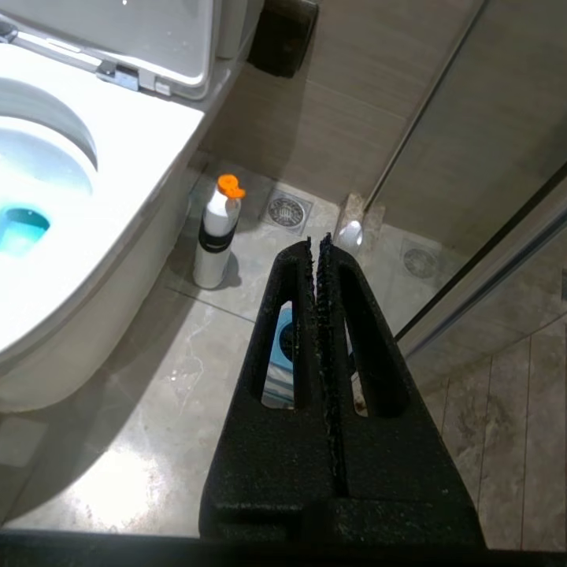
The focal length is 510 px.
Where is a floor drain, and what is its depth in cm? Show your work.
Pixel: (287, 211)
Edge pixels: (268, 204), (307, 219)
Size in the image = sqrt((307 - 268)^2 + (219 - 204)^2) = 42 px
Physical size ≈ 9.4 cm
Distance from the camera = focal length * physical size / size in the image = 510 * 9.4 / 42 = 114.1 cm
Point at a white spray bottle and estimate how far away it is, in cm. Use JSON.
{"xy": [220, 215], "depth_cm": 80.7}
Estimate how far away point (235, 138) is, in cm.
111.7
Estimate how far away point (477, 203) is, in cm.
102.9
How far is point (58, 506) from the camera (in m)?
0.762
